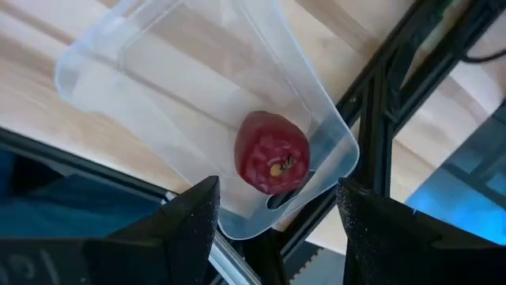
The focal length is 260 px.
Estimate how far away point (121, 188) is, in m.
0.28
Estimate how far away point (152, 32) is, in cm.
21.4
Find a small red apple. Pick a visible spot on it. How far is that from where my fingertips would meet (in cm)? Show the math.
Where the fingertips would meet: at (280, 186), depth ≈ 10.9 cm
Small red apple: at (272, 161), depth ≈ 19.4 cm
Ahead = object depth − fingertip depth = 19.4 − 10.9 = 8.5 cm
Right of the fingertips ≈ 0.2 cm
Down from the fingertips ≈ -0.4 cm
Total distance = √(ahead² + right² + down²) = √(8.5² + 0.2² + (-0.4)²) = 8.5 cm
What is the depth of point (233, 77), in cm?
24.4
